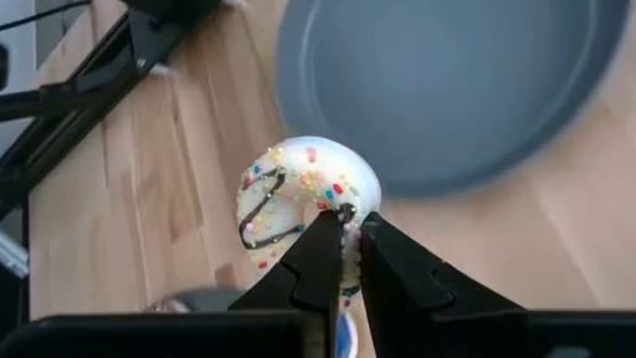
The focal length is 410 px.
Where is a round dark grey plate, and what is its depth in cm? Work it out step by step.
Position in the image: (451, 30)
Edge pixels: (277, 64), (606, 64)
Size in pixels = 606 - 277 = 329 px
Real size ≈ 18.3 cm
Distance from the camera = focal length × real size / size in pixels = 410 × 18.3 / 329 = 22.8 cm
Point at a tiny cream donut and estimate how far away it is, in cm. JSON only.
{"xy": [311, 169], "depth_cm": 11.0}
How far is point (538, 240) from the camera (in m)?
0.184
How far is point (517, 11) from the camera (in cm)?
20.4
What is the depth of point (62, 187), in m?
0.477
